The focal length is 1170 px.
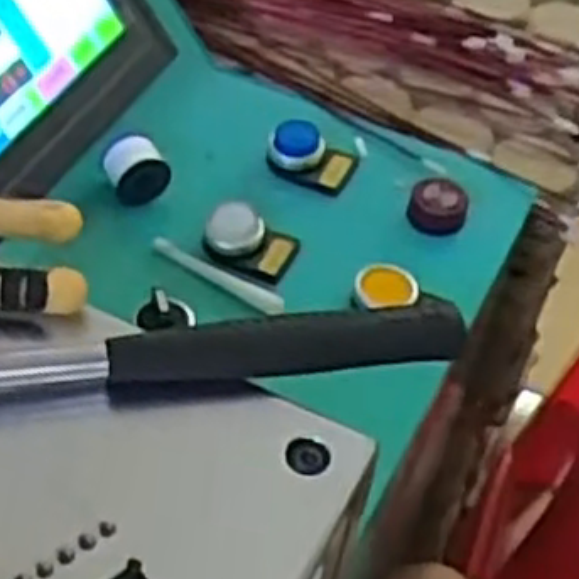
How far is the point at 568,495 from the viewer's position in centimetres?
86.9

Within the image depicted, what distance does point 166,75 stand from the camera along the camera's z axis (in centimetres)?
62.6

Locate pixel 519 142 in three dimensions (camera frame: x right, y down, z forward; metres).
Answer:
(0.130, -0.084, 0.685)

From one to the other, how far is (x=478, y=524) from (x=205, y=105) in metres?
0.751

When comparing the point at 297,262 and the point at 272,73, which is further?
the point at 272,73

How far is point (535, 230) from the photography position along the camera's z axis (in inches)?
25.67

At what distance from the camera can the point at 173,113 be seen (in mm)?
619

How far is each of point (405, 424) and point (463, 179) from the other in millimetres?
185

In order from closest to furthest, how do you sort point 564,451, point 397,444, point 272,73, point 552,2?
point 397,444
point 272,73
point 552,2
point 564,451

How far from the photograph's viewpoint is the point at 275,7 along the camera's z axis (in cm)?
73.0

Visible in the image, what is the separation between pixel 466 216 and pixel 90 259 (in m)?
0.190

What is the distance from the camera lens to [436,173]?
0.625 metres

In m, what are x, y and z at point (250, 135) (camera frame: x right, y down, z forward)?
(-0.021, -0.084, 0.638)

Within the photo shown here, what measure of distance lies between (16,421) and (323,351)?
0.112 m

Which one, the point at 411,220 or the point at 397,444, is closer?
the point at 397,444

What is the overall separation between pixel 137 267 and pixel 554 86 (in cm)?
29.0

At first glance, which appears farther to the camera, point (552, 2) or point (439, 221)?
point (552, 2)

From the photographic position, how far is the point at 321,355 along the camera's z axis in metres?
0.420

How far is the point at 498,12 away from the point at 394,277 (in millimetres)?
278

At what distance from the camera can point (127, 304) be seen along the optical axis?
0.576m

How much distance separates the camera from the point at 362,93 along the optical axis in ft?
2.223

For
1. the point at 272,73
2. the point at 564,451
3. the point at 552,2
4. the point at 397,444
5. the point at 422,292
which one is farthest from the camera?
the point at 564,451

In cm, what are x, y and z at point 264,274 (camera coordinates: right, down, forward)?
(-1.2, -0.7, 57.0)
